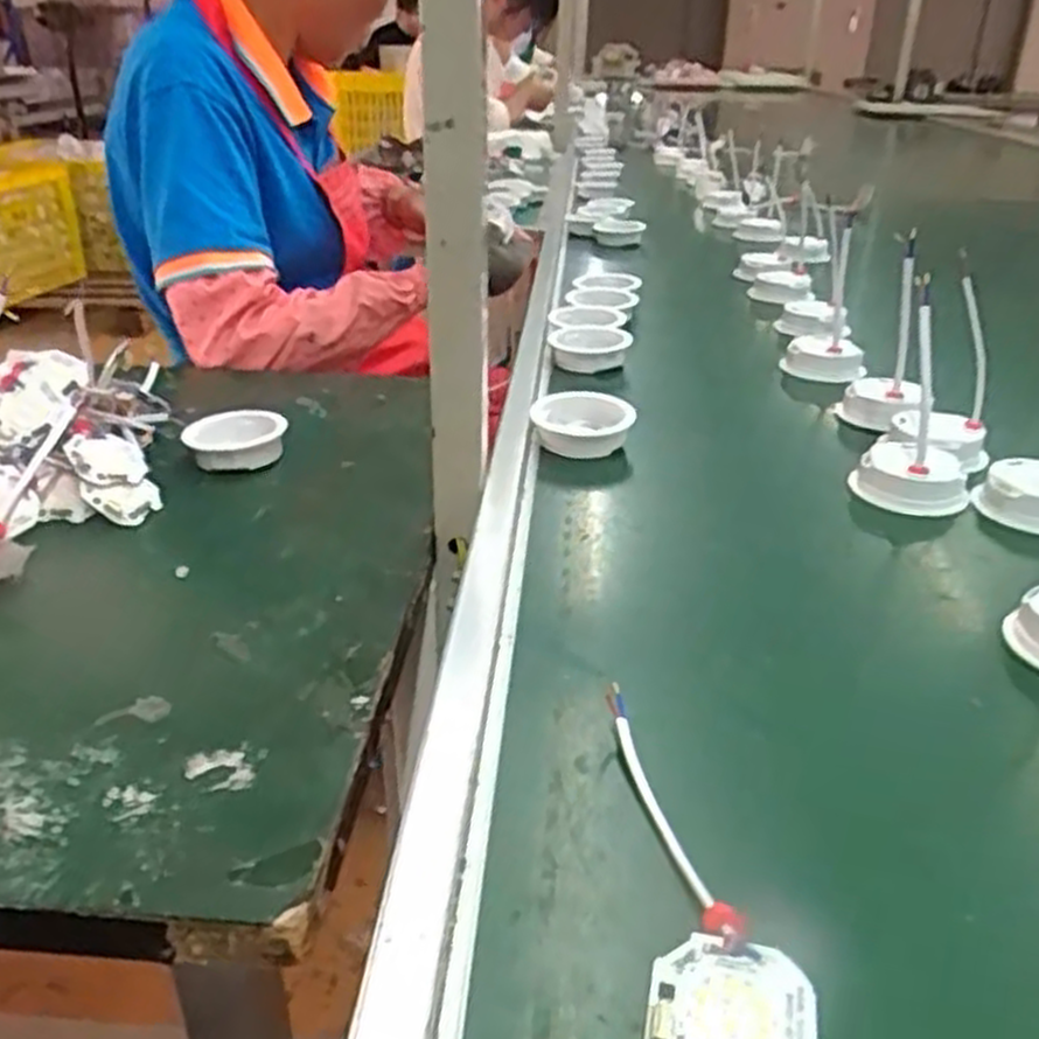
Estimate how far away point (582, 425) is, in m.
0.66
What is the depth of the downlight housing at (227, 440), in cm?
68.7
